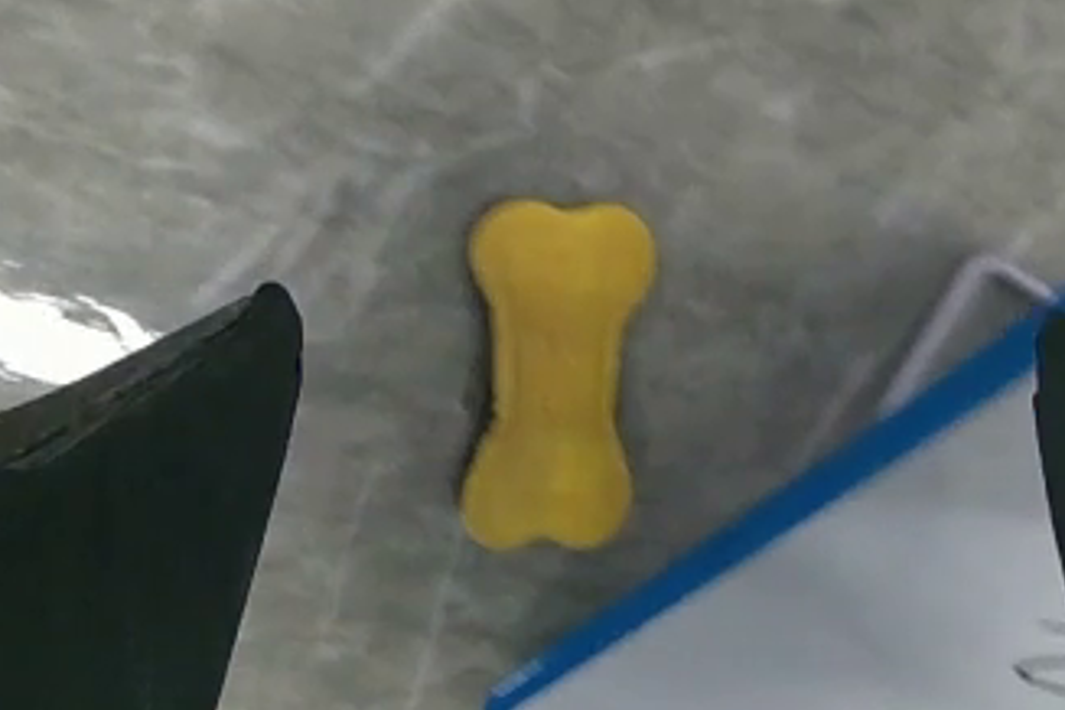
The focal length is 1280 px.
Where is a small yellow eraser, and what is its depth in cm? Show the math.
Position in the image: (565, 275)
Endpoints: (551, 537), (563, 209)
Apparent size = sqrt((563 - 551)**2 + (537 - 209)**2) = 328 px
Real size ~ 6.9 cm
Distance from the camera = focal length * real size / apparent size = 1280 * 6.9 / 328 = 26.9 cm
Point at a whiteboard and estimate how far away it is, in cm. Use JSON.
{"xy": [838, 698], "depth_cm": 23.2}
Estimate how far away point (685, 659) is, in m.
0.233
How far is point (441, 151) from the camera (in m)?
0.271
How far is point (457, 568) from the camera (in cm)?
28.4
